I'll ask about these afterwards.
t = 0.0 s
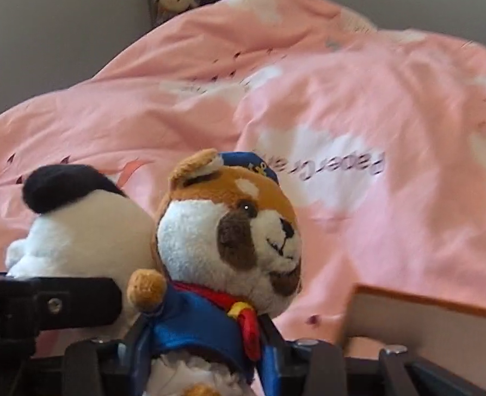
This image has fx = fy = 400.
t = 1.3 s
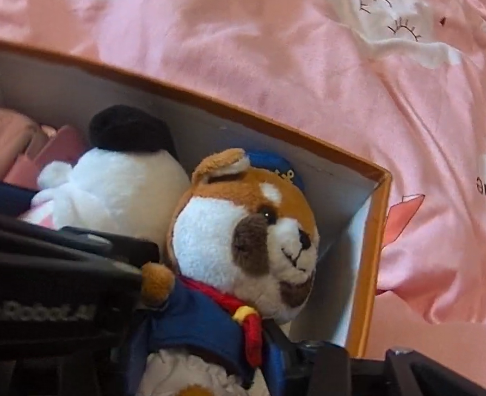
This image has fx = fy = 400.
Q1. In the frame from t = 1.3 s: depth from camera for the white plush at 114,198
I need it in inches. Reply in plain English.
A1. Along the camera's viewing axis, the white plush at 114,198 is 6.0 inches out.

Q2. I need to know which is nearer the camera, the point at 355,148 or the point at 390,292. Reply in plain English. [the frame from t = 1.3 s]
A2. Weighing the point at 355,148 against the point at 390,292 for camera distance, the nearer is the point at 390,292.

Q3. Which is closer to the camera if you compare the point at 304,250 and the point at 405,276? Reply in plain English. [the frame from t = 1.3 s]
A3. Looking at the point at 304,250 and the point at 405,276, the camera sits closer to the point at 304,250.

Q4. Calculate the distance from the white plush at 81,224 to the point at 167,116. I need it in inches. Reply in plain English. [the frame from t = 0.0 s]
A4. As the crow flies, the white plush at 81,224 to the point at 167,116 is 15.8 inches.

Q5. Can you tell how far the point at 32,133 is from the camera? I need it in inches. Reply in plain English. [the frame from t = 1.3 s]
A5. The camera is separated from the point at 32,133 by 7.9 inches.

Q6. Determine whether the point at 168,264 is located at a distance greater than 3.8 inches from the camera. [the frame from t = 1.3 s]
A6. Yes.

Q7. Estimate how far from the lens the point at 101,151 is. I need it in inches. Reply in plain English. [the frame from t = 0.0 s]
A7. Seen from the camera, the point at 101,151 lies at a depth of 19.3 inches.

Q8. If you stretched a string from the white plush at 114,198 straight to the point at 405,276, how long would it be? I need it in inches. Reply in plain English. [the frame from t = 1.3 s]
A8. The distance of the white plush at 114,198 from the point at 405,276 is about 8.0 inches.

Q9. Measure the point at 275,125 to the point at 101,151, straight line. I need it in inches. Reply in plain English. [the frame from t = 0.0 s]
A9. The real-world distance between the point at 275,125 and the point at 101,151 is approximately 8.8 inches.

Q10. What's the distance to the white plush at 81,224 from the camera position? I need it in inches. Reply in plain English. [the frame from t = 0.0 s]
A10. The depth of the white plush at 81,224 is 5.8 inches.

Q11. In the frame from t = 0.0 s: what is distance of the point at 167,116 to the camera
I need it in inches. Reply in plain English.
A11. In camera coordinates, the point at 167,116 has a depth of 20.8 inches.

